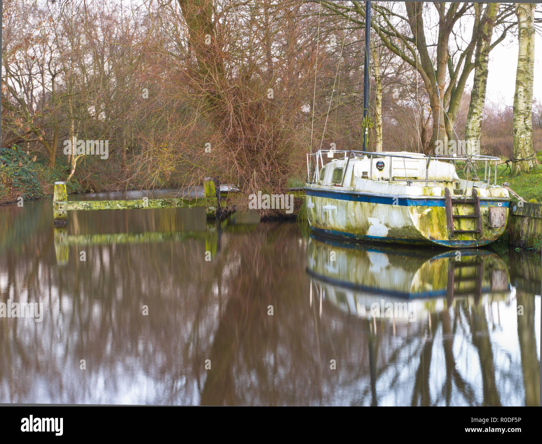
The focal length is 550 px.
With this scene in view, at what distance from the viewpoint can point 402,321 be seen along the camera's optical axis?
625 centimetres

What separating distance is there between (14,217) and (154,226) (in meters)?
5.41

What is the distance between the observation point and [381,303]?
7023mm

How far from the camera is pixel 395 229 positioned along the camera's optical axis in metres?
11.2

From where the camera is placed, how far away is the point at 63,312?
683 centimetres

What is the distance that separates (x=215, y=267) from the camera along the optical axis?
9.83 meters

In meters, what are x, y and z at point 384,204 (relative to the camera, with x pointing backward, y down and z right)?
(-11.12, -0.35, 2.28)

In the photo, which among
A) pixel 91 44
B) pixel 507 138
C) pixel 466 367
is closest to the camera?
pixel 466 367

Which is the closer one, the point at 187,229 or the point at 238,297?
the point at 238,297

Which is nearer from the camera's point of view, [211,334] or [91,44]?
[211,334]

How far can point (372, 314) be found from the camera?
21.4 ft

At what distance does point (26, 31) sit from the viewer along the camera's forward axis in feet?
60.9

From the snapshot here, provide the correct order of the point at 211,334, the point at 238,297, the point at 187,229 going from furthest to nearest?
the point at 187,229 → the point at 238,297 → the point at 211,334

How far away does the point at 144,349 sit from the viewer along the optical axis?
529 cm

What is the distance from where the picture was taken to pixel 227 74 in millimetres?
14727

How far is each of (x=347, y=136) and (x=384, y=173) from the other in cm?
691

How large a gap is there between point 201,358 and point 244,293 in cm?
280

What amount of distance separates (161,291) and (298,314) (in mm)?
2289

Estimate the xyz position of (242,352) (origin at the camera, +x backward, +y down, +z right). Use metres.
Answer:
(-5.20, 1.22, -0.26)

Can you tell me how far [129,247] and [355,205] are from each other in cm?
507

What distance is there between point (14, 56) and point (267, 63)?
31.0 feet

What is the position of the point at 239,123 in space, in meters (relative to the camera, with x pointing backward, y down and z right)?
(-15.05, -2.68, -0.87)
